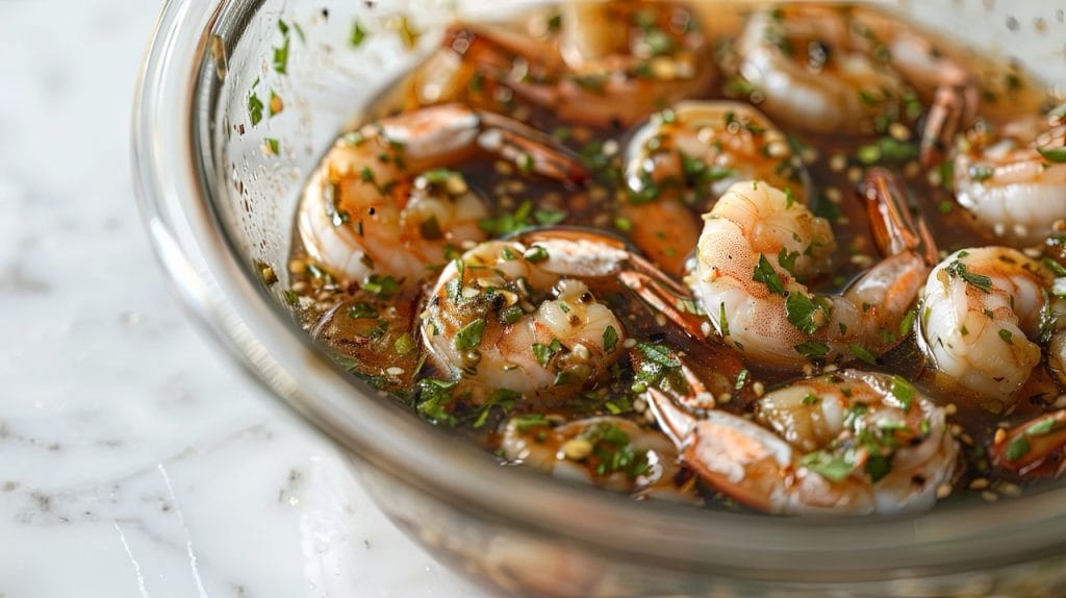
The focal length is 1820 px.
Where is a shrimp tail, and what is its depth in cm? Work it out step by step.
Location: (531, 149)
Opposite edges: (482, 125), (588, 178)
Size in pixels = sqrt((588 - 482)**2 + (178 - 125)**2) = 119 px
Physical size ~ 2.8 cm
Depth = focal length * physical size / size in pixels = 1820 * 2.8 / 119 = 42.8 cm
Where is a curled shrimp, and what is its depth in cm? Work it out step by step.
Location: (820, 447)
Opposite edges: (661, 427), (958, 449)
Size in pixels = sqrt((958 - 661)**2 + (449 - 427)**2) = 298 px
Physical size ~ 5.7 cm
Depth = focal length * physical size / size in pixels = 1820 * 5.7 / 298 = 34.8 cm
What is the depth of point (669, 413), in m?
0.370
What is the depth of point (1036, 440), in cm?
36.6
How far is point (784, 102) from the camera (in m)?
0.452
